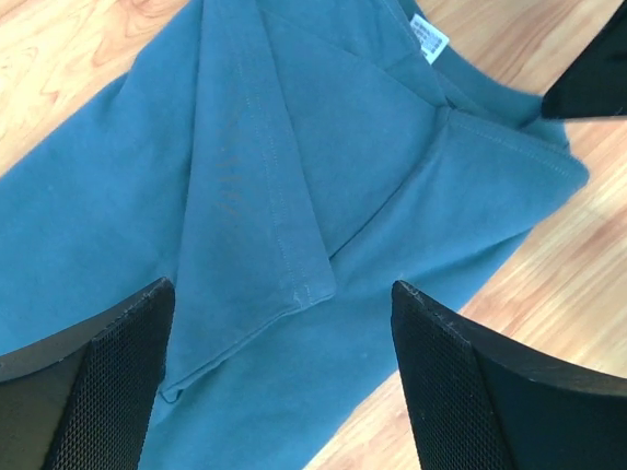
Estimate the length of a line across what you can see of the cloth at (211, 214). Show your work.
Real size ≈ 21.9 cm
Edge pixels: (94, 98), (380, 380)
Size in the image = √((380 - 94)² + (380 - 98)²) = 402 px
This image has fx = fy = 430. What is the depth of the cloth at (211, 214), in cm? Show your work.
Depth = focal length · real size / size in the image = 430 · 21.9 / 402 = 23.4 cm
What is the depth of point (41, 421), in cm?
7.1
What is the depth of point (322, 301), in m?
0.231
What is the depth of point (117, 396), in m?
0.103
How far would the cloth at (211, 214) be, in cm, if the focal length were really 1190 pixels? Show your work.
Depth = focal length · real size / size in the image = 1190 · 21.9 / 402 = 64.8 cm
